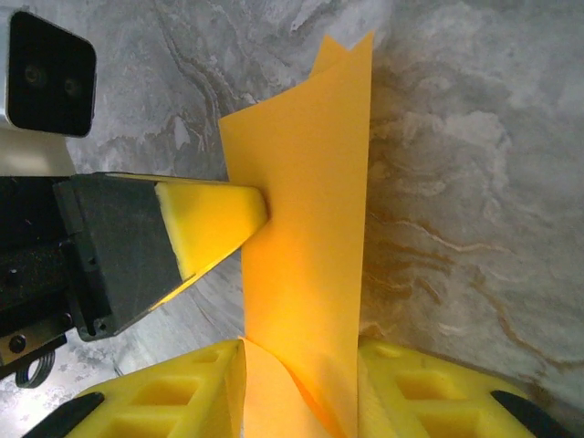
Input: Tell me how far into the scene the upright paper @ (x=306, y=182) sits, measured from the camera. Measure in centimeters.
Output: Approximately 12.0 centimeters.
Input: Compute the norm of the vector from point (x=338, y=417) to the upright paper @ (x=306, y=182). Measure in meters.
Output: Just about 0.085 meters.
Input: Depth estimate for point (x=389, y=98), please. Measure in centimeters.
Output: I'd say 9.1 centimeters.
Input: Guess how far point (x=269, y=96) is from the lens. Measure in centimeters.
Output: 13.0 centimeters.
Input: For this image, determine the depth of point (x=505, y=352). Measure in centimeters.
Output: Estimated at 8.0 centimeters.
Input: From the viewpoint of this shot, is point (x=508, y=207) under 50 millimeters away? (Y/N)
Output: N
